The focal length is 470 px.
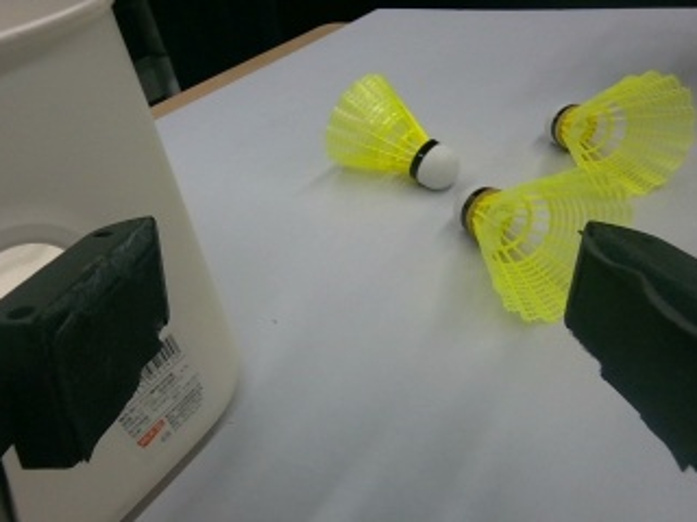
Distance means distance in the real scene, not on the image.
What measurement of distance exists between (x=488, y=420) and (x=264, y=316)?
112mm

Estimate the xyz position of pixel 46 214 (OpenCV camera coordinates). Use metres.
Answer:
(-0.065, -0.010, 0.099)

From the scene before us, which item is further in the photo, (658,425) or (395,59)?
(395,59)

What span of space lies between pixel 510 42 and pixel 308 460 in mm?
488

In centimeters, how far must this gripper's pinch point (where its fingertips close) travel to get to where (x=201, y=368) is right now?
8.1

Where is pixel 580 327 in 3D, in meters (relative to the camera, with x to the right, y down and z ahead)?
(0.045, 0.013, 0.092)

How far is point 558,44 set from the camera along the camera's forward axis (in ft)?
1.57

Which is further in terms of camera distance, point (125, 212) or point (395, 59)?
point (395, 59)

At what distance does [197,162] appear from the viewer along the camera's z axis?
37.2cm

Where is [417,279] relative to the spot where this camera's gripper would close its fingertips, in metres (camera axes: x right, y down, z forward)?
(0.027, 0.007, 0.124)

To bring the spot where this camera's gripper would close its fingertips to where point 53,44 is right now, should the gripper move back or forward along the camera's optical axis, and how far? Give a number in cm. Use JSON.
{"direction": "back", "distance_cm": 1.8}

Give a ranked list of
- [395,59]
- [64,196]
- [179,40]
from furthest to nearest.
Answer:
[179,40]
[395,59]
[64,196]

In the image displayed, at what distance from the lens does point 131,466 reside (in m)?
0.14

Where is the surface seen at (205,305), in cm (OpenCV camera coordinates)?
(-4.8, 1.5, 15.8)

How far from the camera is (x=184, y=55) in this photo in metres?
2.04

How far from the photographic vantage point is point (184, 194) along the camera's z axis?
13.12 inches

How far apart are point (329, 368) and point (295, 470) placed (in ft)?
0.15

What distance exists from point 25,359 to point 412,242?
0.21 m

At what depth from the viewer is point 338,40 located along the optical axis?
599 mm

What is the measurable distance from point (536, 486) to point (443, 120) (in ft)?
0.94

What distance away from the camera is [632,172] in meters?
0.27

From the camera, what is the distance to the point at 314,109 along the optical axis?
0.42m

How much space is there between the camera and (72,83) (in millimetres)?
100

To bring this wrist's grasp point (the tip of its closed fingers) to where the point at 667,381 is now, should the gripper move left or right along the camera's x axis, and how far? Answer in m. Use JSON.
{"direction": "right", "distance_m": 0.042}

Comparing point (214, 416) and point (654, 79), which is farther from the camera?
point (654, 79)

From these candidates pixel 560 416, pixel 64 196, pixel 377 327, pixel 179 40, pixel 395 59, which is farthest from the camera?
pixel 179 40

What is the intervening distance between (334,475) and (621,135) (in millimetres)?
250
